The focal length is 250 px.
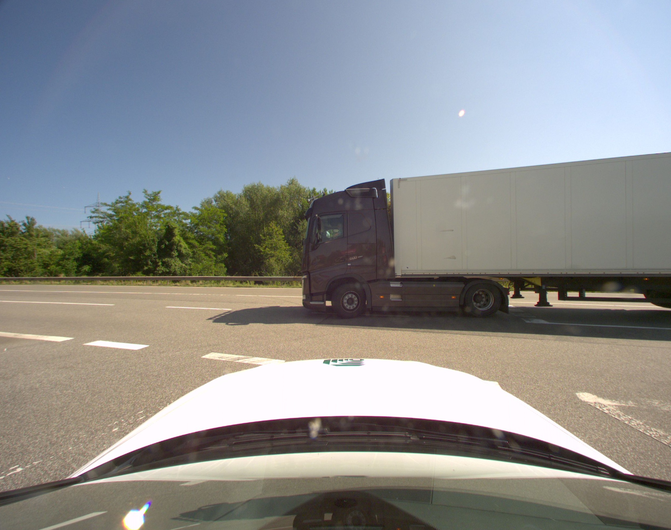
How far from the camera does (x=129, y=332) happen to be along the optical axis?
5.93m

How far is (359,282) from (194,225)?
1188 inches

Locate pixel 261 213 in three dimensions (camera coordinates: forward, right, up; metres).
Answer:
(38.10, -11.92, 7.54)

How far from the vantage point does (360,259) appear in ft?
23.7

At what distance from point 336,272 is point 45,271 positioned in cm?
4632

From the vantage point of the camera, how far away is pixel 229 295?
13.3 metres

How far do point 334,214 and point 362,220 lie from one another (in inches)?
32.8

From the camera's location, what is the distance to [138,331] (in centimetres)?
606

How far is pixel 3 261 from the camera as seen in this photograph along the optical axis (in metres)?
34.0

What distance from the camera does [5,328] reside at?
6.69 meters

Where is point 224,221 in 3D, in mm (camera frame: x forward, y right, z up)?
(33737, -15518, 5628)

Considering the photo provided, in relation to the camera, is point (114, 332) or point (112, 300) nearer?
point (114, 332)

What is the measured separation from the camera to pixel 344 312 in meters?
7.10

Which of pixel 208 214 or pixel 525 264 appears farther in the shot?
pixel 208 214

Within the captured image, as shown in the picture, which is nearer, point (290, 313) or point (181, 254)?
point (290, 313)

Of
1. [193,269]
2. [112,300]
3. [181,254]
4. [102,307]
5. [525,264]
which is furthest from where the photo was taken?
[181,254]

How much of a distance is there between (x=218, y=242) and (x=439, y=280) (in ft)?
107

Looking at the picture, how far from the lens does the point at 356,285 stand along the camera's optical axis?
719 cm

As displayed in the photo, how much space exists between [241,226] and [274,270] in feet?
46.7

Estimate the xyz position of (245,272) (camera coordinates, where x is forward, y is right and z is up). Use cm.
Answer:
(4392, -1660, -160)

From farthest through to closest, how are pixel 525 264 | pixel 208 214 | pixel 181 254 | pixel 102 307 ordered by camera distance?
pixel 208 214, pixel 181 254, pixel 102 307, pixel 525 264

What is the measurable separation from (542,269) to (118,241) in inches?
1435

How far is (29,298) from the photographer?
13.6 metres
